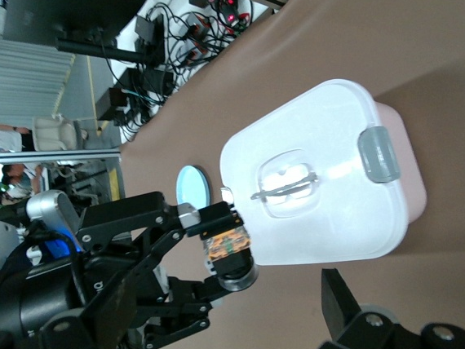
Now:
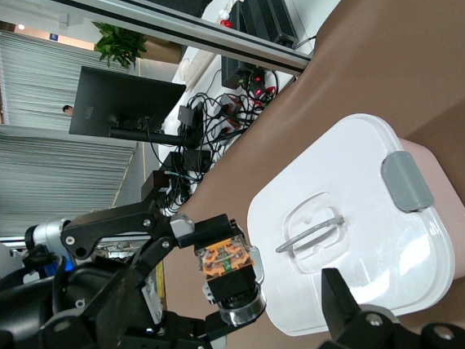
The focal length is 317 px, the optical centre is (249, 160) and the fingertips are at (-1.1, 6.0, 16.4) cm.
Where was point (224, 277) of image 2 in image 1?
[226, 258]
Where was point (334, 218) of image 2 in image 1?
[308, 176]
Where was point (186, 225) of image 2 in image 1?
[193, 217]
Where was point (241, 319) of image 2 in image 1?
[238, 286]
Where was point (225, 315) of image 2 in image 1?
[224, 284]
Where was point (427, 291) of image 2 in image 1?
[382, 246]
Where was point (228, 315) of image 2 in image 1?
[226, 283]
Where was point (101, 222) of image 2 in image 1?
[115, 221]
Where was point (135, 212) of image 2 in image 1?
[146, 211]
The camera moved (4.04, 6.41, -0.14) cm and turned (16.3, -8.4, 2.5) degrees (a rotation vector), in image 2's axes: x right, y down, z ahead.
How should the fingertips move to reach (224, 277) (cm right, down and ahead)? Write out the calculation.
In image 1: (226, 258)
Lens distortion: small
With the camera's turn undone = (226, 258) rotated by (-16.3, 8.4, -2.5) degrees = (280, 370)
Parallax in y = 370 - 277 = 93 px
Pixels from centre = 370 - 160 = 210 px
Depth = (focal length * move down - pixels from centre * move ahead) / parallax = (317 * 6.41 - 210 * (-0.14)) / 93 = (2031.97 - (-29.4)) / 93 = 2061.37 / 93 = 22.2 cm
Right of the camera = (x - centre x) * depth / focal length = (224 - 249) * 22.2 / 317 = -1.8 cm
Down from the camera = (y - centre y) * depth / focal length = (277 - 160) * 22.2 / 317 = 8.2 cm
Offset = (right, down, depth) - fingertips = (-1.8, 8.2, 22.2) - (-1.1, 6.0, 16.4) = (-0.7, 2.2, 5.8) cm
If I closed now, would that point be between the fingertips? no
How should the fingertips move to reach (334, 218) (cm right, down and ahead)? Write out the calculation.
In image 1: (308, 176)
Lens distortion: small
With the camera's turn undone = (308, 176) rotated by (-16.3, 8.4, -2.5) degrees = (366, 269)
Parallax in y = 269 - 218 = 51 px
Pixels from centre = 269 - 160 = 109 px
Depth = (focal length * move down - pixels from centre * move ahead) / parallax = (317 * 6.41 - 109 * (-0.14)) / 51 = (2031.97 - (-15.26)) / 51 = 2047.23 / 51 = 40.1 cm
Right of the camera = (x - centre x) * depth / focal length = (334 - 249) * 40.1 / 317 = 10.8 cm
Down from the camera = (y - centre y) * depth / focal length = (218 - 160) * 40.1 / 317 = 7.3 cm
Offset = (right, down, depth) - fingertips = (10.8, 7.3, 40.1) - (-1.1, 6.0, 16.4) = (11.9, 1.3, 23.7) cm
If I closed now, would that point be between the fingertips? no
